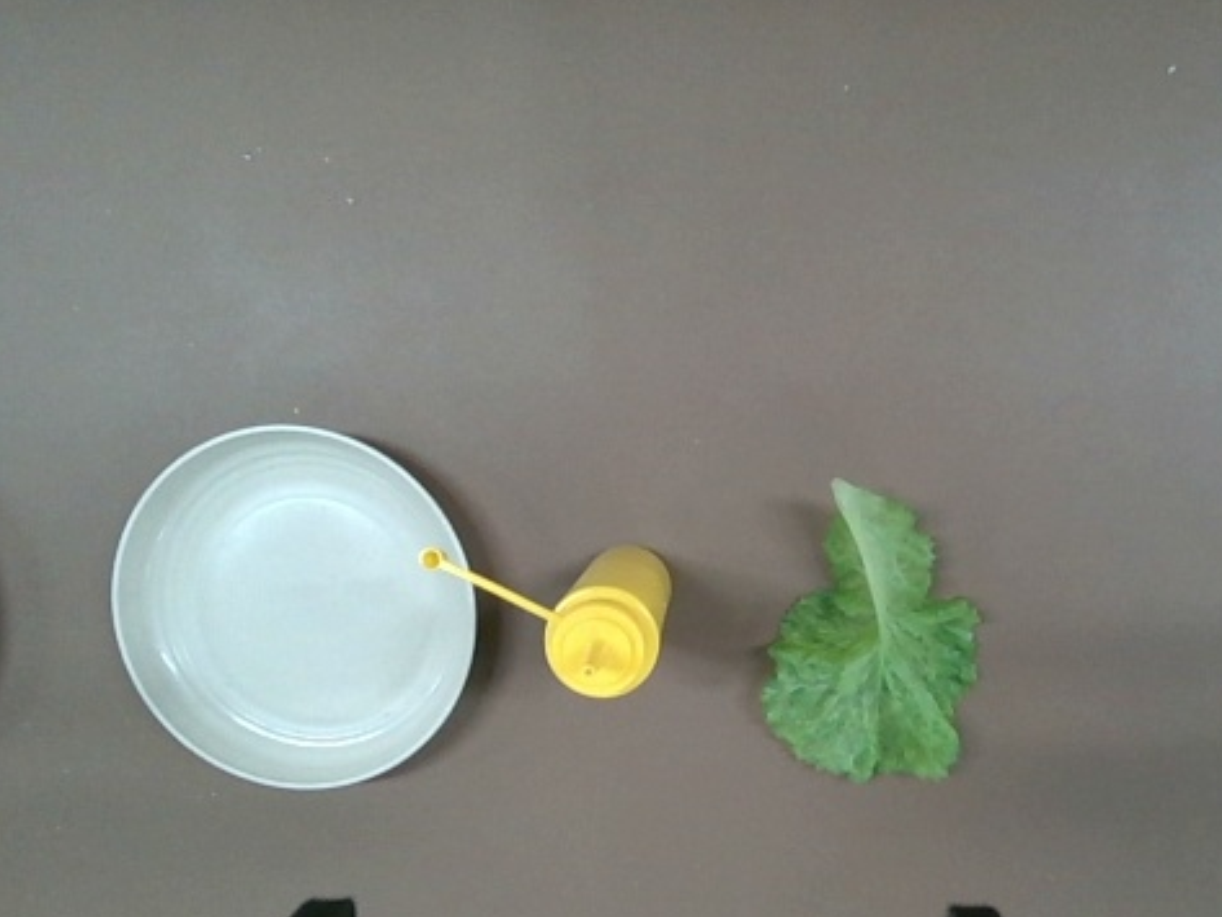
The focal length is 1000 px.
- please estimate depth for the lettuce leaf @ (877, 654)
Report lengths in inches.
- 20.8 in.
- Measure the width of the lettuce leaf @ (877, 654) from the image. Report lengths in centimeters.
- 10.6 cm.
